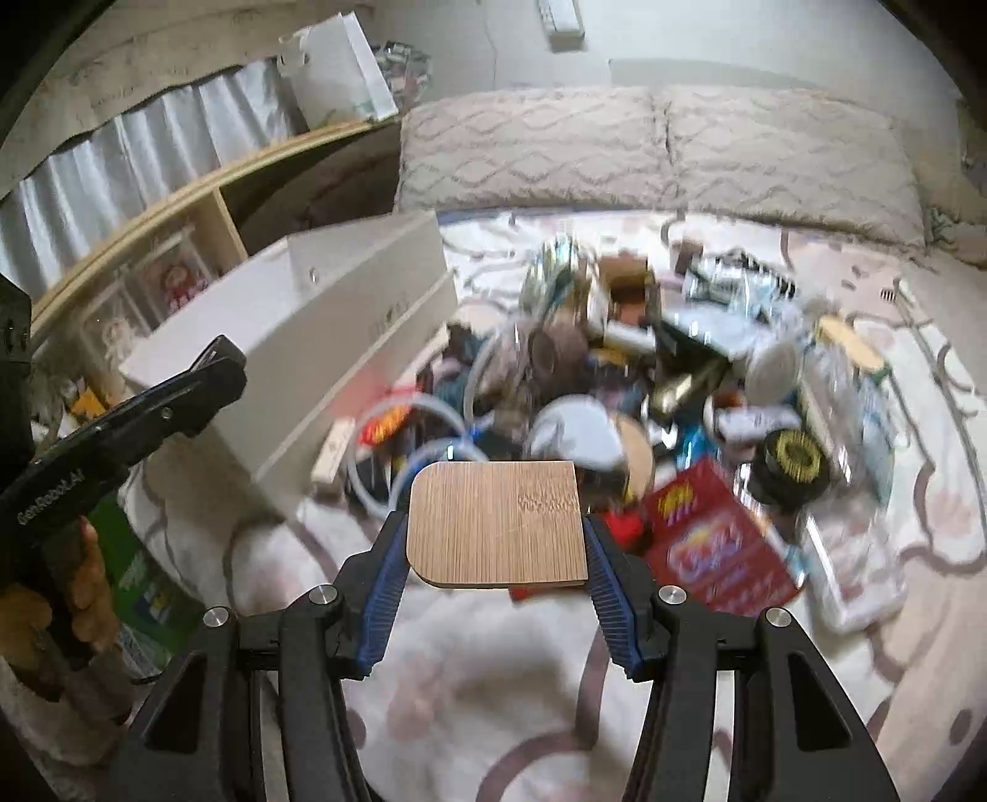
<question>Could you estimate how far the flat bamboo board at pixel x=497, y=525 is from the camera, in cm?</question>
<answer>11.4</answer>
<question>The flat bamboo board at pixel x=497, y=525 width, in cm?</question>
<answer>5.4</answer>
